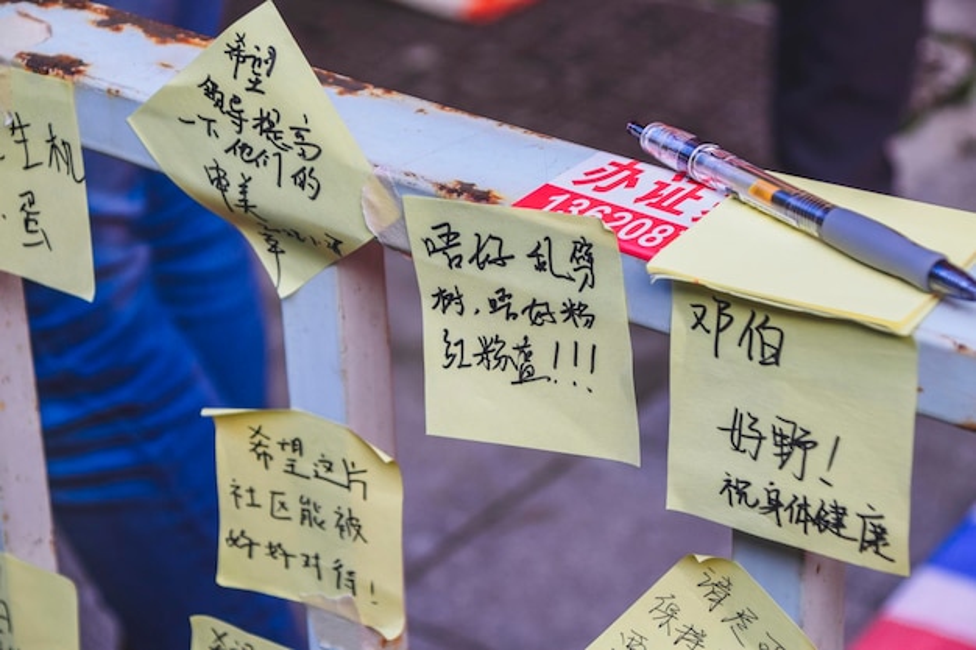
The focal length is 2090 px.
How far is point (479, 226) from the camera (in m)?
0.699
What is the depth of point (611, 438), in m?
0.697
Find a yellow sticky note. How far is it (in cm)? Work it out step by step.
Position in the image: (792, 426)
Opposite edges: (674, 310), (908, 541)
Size in the image = √((908 − 674)² + (541 − 310)²) = 329 px
Real size ≈ 10.3 cm
Depth = focal length × real size ÷ size in the image = 2090 × 10.3 ÷ 329 = 65.4 cm
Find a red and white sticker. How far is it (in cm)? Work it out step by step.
Position in the image: (627, 200)
Opposite edges: (518, 200), (708, 211)
Size in the image = √((708 − 518)² + (211 − 200)²) = 190 px
Real size ≈ 6.4 cm
Depth = focal length × real size ÷ size in the image = 2090 × 6.4 ÷ 190 = 70.4 cm
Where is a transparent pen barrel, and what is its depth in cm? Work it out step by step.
Position in the image: (758, 189)
Opposite edges: (691, 156), (822, 220)
Size in the image = √((822 − 691)² + (220 − 156)²) = 146 px
Real size ≈ 4.8 cm
Depth = focal length × real size ÷ size in the image = 2090 × 4.8 ÷ 146 = 68.7 cm
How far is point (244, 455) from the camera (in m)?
0.808
